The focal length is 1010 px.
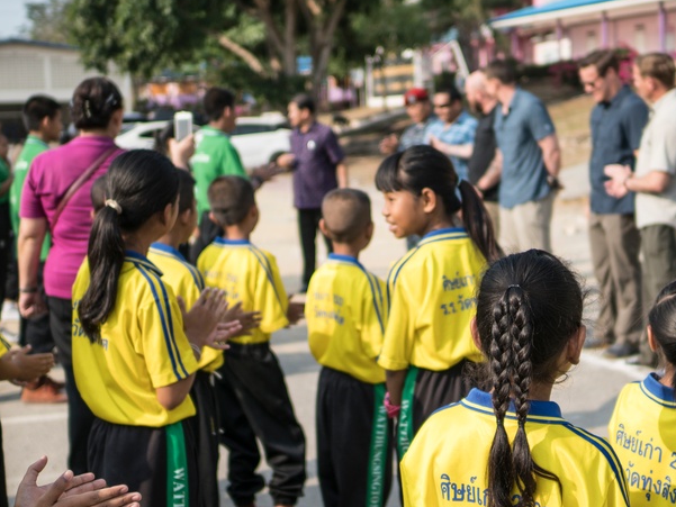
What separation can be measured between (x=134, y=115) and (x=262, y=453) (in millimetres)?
31169

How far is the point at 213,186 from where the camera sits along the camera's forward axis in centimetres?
473

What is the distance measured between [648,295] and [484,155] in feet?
7.13

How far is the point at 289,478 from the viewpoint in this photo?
453 cm

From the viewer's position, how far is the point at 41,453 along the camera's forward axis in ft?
19.0

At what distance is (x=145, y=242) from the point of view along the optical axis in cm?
332

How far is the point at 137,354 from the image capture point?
10.4ft

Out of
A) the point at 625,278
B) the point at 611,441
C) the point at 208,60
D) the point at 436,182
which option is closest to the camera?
the point at 611,441

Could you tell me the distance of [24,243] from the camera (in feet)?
17.3

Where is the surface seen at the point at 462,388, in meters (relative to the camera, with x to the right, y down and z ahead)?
(0.45, 0.49, 3.67)

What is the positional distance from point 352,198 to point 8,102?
1817 inches

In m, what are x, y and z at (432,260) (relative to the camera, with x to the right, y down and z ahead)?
(0.34, 0.02, 3.62)

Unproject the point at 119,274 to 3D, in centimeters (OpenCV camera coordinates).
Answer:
(-68, 7, 317)

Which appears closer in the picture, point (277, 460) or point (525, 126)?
point (277, 460)

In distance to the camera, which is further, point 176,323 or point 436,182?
point 436,182

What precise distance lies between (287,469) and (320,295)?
89 cm

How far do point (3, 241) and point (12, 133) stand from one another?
1962 mm

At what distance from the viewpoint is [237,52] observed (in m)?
28.4

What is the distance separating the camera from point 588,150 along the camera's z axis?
21492 mm

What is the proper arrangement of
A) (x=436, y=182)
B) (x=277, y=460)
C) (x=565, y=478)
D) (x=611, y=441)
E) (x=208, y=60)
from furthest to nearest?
(x=208, y=60) > (x=277, y=460) > (x=436, y=182) > (x=611, y=441) > (x=565, y=478)

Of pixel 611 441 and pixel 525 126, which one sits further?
pixel 525 126

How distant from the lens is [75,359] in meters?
3.33

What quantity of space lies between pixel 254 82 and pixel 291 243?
13322mm
